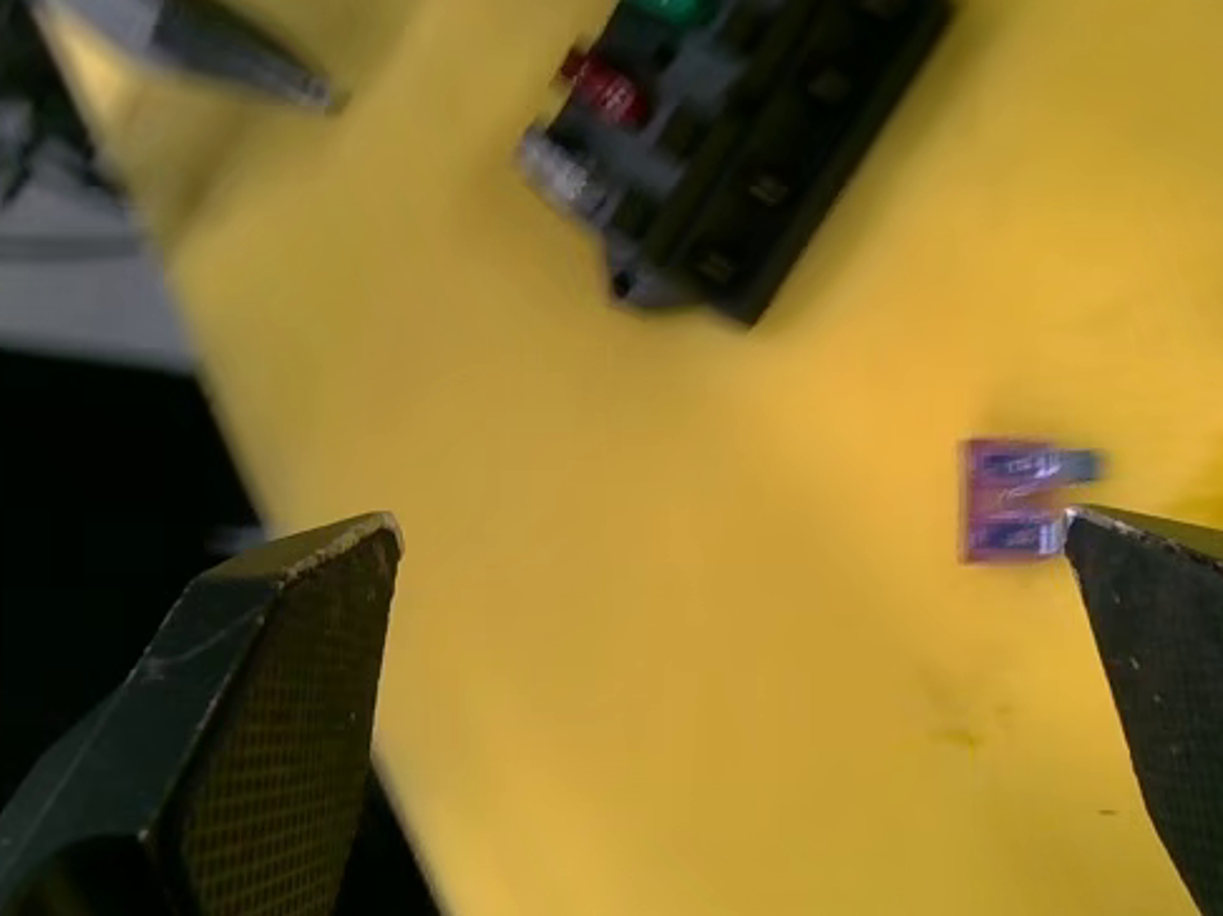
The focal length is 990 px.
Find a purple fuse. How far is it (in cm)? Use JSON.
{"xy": [1012, 502], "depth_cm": 14.3}
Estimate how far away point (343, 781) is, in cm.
8.3
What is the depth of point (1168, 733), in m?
0.084
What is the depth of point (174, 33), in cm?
25.4
